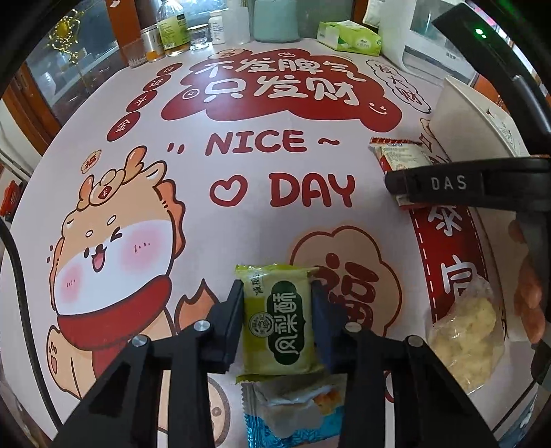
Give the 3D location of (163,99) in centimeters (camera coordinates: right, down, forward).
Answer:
(-16.3, -19.6, 23.3)

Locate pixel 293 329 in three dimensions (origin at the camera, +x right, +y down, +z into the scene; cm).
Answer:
(1.0, 4.9, 10.0)

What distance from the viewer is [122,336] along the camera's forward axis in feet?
0.37

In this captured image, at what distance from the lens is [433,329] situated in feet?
0.36

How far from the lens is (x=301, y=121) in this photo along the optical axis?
0.20m

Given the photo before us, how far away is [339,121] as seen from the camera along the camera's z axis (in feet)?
0.66

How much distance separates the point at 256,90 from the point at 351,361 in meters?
0.29

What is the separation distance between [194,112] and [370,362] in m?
0.27

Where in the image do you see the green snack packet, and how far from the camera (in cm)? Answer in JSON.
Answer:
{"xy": [278, 321], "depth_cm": 10.2}

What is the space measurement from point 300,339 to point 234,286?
4.5 centimetres

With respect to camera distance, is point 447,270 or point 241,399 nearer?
point 241,399

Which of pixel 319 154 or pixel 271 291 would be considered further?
pixel 319 154

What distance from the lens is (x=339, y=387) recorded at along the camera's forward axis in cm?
8.8

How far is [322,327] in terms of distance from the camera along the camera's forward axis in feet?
0.27

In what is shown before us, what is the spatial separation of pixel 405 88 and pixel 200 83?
0.35m

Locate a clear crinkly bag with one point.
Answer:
[464,330]

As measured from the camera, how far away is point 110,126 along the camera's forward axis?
21.8 centimetres

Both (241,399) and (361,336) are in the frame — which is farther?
(241,399)

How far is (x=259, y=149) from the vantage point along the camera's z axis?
0.587 feet

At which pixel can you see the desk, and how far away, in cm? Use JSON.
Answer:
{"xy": [283, 213], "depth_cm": 15.2}

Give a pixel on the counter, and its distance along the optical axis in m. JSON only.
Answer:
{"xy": [241, 223], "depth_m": 0.148}
